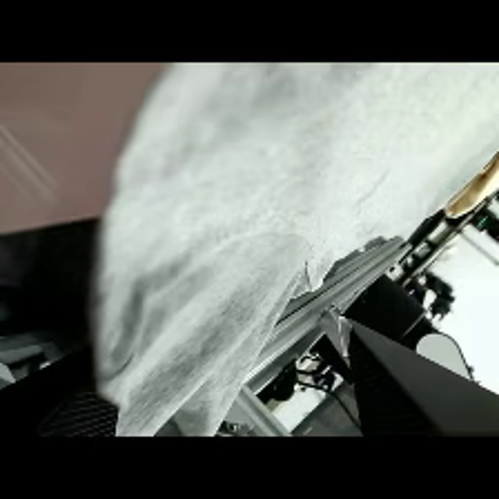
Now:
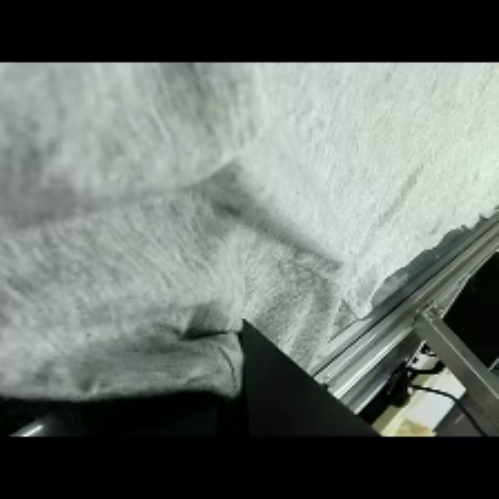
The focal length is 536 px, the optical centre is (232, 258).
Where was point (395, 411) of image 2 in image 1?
[275, 403]
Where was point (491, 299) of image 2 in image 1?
[376, 312]
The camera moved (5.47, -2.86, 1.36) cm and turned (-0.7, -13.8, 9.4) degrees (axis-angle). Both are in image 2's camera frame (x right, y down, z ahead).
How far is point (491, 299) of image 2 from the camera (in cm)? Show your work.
Same point in image 1: (376, 312)
Lens distortion: small
With the camera's turn undone = (376, 312) rotated by (0.7, 13.8, -9.4) degrees = (534, 273)
Parallax in x = 534 - 491 = 43 px
Pixels from centre = 534 - 232 = 302 px
Depth = (focal length × move right - pixels from centre × move ahead) / parallax = (536 × 5.47 - 302 × 1.36) / 43 = (2931.92 - 410.72) / 43 = 2521.2 / 43 = 58.6 cm
